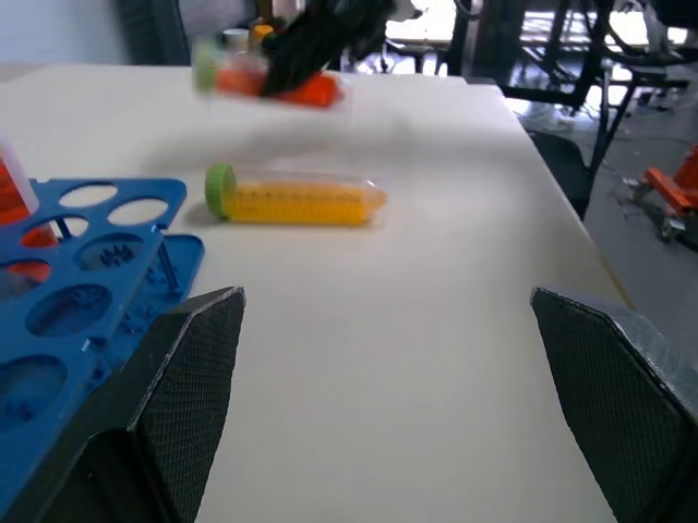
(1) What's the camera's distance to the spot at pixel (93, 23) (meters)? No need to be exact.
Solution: 0.93 m.
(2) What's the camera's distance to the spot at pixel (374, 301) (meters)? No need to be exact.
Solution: 0.23 m.
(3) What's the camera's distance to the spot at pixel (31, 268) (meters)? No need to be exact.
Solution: 0.19 m.
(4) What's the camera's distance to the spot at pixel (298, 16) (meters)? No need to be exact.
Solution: 0.31 m.
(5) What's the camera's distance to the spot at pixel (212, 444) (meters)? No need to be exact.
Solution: 0.08 m.
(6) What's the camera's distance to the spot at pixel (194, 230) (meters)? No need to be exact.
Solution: 0.28 m.
